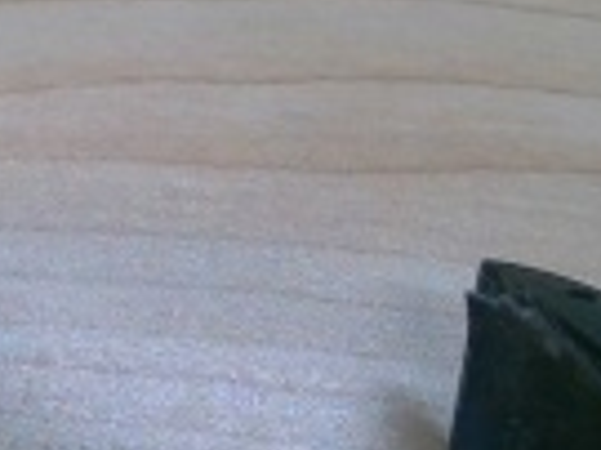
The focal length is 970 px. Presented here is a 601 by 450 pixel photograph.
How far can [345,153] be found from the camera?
131 mm

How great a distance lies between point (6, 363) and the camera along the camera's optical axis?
106 millimetres

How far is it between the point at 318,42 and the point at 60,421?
0.066 m

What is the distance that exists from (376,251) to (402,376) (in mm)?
17

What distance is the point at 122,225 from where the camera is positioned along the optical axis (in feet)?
0.390

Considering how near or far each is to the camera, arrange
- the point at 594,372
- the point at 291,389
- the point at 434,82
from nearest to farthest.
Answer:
the point at 594,372, the point at 291,389, the point at 434,82

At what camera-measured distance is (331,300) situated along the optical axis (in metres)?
0.119

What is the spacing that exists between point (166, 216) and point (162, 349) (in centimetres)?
1.8

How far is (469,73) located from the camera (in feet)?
0.467

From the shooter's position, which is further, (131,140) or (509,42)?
(509,42)

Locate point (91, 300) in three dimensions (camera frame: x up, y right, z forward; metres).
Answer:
(-0.009, -0.025, 0.112)

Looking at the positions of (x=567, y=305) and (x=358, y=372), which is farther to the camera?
(x=358, y=372)

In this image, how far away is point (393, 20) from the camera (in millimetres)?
145

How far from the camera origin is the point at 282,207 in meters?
0.125

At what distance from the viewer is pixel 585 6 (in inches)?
6.05

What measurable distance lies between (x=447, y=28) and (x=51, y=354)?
75mm

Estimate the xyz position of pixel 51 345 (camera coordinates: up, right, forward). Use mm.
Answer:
(-14, -29, 108)

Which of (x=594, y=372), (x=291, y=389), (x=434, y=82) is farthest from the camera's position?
(x=434, y=82)

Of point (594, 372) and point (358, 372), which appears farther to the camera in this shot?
point (358, 372)

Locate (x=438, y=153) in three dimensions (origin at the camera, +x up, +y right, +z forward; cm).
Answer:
(0.9, 1.7, 13.4)

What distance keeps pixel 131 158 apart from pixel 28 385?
0.034 m

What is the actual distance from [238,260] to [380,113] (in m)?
0.031

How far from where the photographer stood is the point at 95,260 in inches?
4.53
